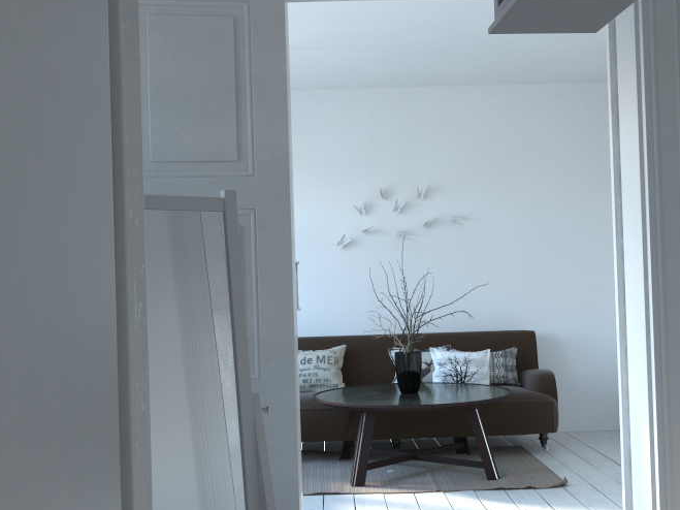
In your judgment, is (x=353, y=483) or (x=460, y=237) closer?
(x=353, y=483)

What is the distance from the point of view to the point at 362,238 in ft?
24.1

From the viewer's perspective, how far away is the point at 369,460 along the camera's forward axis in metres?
6.31

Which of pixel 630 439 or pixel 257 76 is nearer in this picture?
pixel 257 76

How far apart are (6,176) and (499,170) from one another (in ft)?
23.6

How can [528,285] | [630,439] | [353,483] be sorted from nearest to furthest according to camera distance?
[630,439]
[353,483]
[528,285]

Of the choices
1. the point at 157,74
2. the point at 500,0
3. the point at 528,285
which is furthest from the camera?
the point at 528,285

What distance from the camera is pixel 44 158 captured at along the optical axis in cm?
40

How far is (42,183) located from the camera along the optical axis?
0.40m

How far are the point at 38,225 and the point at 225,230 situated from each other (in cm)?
229

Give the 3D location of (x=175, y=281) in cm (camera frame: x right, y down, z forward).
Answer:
(-46, 7, 255)

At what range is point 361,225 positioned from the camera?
734cm

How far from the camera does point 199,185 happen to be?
3.21 meters

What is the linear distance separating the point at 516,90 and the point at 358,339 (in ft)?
7.79

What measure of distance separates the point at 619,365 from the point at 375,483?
2348mm

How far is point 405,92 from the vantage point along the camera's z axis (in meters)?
7.39

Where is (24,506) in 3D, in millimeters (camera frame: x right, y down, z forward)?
(-124, 98, 356)

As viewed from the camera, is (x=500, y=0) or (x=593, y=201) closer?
(x=500, y=0)

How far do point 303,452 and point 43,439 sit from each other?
6.39 metres

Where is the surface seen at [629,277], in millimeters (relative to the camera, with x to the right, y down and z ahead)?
(1109, 85, 3499)

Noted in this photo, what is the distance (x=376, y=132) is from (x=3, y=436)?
7123 millimetres

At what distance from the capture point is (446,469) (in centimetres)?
594

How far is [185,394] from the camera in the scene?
252cm
